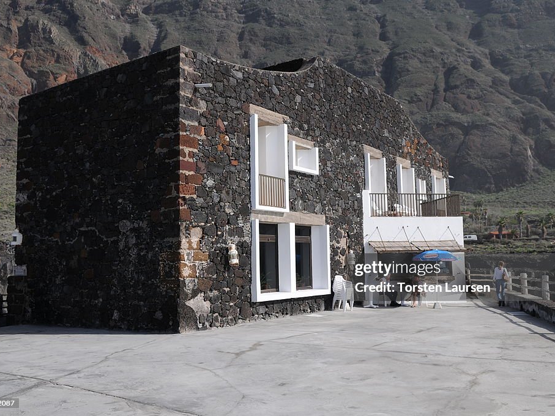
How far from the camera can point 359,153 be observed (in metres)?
18.3

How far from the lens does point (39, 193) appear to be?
14193 millimetres

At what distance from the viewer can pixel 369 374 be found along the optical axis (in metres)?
7.12

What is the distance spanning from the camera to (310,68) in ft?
53.2

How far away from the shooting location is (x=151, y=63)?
12117 millimetres

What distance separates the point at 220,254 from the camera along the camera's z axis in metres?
12.2

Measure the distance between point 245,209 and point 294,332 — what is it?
3069mm

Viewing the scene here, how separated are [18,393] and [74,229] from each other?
7.34 meters

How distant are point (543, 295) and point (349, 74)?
27.9ft

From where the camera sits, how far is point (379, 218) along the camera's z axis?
18510mm

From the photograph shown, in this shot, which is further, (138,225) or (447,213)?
(447,213)

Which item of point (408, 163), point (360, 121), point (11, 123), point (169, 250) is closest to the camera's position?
point (169, 250)

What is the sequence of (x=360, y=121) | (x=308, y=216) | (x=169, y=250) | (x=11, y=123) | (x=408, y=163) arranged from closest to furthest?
(x=169, y=250) < (x=308, y=216) < (x=360, y=121) < (x=408, y=163) < (x=11, y=123)

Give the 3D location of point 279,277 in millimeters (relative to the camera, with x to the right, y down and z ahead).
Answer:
(46, 1731, 14836)

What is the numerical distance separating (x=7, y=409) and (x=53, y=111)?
31.9 feet

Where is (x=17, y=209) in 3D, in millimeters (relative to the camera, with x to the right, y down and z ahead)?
(-6317, 37, 14537)

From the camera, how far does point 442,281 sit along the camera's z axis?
19983 millimetres

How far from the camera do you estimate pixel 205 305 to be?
1176 cm

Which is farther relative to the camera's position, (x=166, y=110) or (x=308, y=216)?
(x=308, y=216)

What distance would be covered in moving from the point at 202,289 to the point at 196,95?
3.89 metres

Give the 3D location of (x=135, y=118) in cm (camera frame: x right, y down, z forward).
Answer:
(-292, -183, 1227)

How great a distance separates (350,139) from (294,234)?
13.8ft
